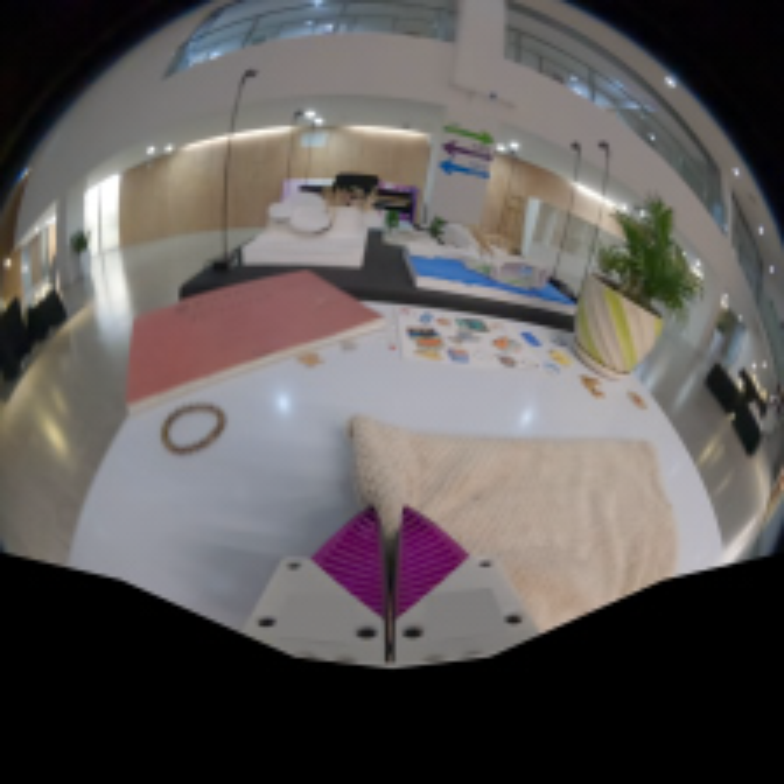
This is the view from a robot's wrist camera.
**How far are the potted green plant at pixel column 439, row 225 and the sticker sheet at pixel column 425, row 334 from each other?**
I'd say 114.0 cm.

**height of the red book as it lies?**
It stands 1.6 cm high.

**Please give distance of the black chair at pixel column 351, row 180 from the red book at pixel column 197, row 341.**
Looks like 355.5 cm.

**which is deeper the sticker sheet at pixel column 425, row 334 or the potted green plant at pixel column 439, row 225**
Farther: the potted green plant

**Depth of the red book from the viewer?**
Depth: 35.6 cm.

